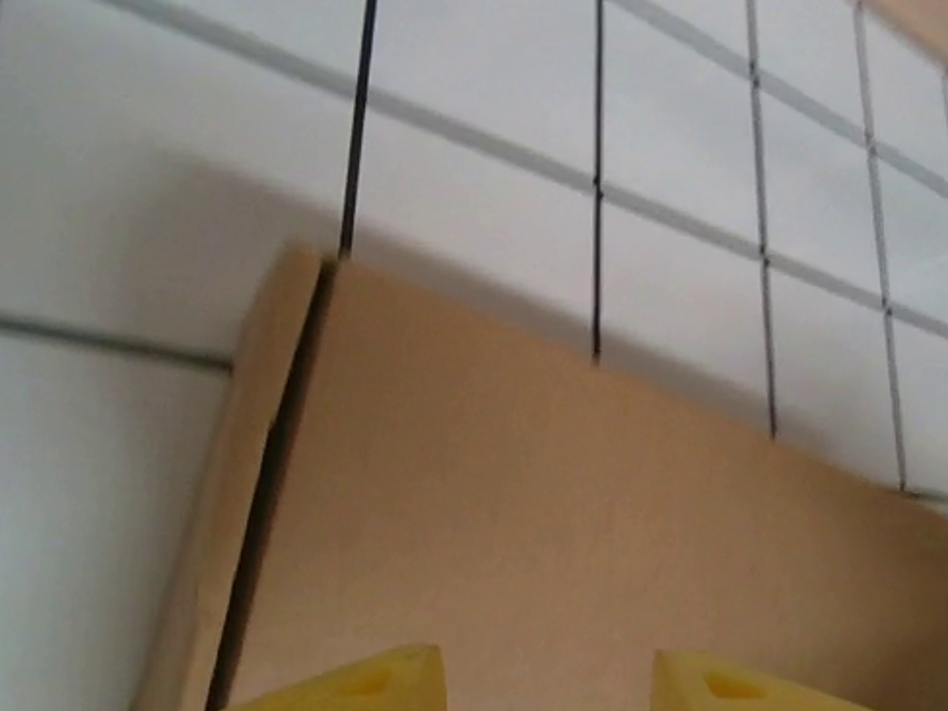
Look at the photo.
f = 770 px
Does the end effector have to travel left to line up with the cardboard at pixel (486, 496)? Yep
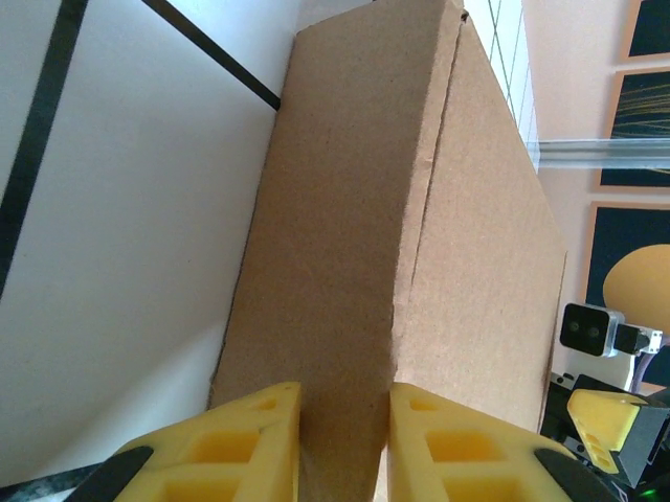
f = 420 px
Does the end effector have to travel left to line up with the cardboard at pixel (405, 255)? Nope
